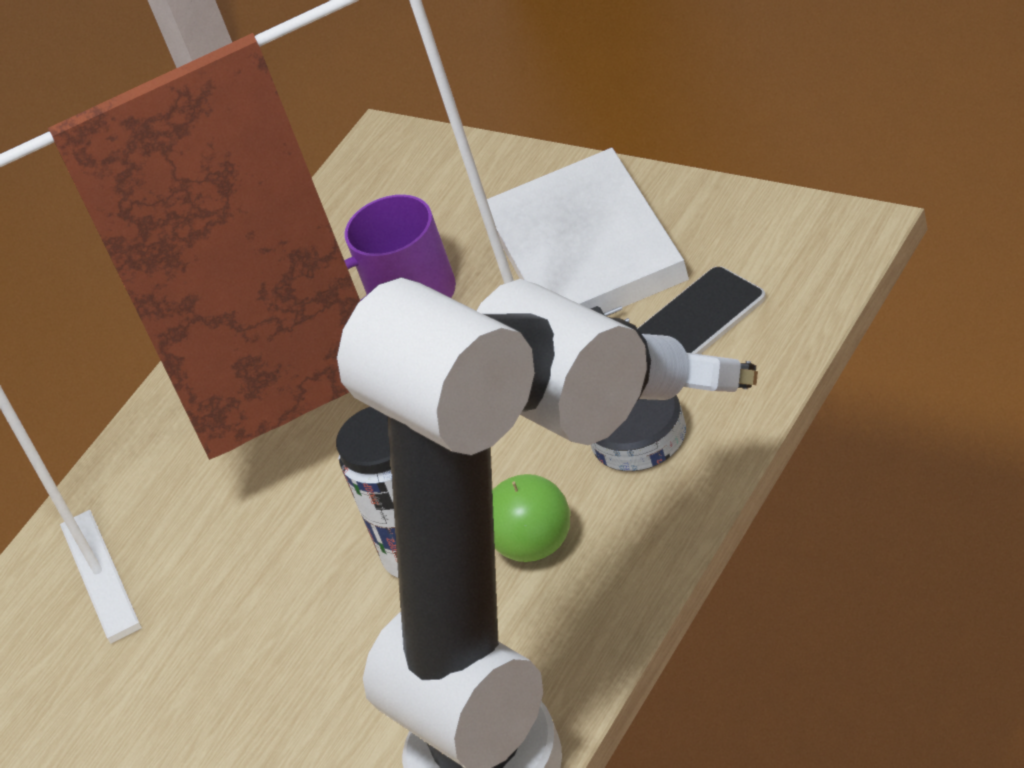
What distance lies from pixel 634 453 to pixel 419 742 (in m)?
0.333

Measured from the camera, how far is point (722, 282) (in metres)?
2.184

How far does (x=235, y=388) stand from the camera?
2.039 meters

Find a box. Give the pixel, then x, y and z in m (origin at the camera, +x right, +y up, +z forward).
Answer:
(587, 235), at (0.071, 0.141, 2.248)

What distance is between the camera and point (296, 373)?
2.055 m

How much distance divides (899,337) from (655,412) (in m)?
1.267

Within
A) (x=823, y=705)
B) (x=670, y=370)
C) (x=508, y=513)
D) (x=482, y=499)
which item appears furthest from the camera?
(x=823, y=705)

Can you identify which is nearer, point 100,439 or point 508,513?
point 508,513

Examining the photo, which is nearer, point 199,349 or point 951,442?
point 199,349

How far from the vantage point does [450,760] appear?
5.932ft

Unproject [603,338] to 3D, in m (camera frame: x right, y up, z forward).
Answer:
(0.065, 0.032, 1.695)

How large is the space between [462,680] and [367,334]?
11.08 inches

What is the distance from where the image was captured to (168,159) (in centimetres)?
188.1

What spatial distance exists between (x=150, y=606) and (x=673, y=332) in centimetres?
52.7

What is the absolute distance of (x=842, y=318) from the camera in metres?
2.125

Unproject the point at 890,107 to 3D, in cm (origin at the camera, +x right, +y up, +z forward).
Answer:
(57.2, 41.8, 359.2)

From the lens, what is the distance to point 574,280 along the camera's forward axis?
2.207 meters

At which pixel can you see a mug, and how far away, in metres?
(398, 245), 2.302 metres

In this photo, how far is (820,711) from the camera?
9.314 ft
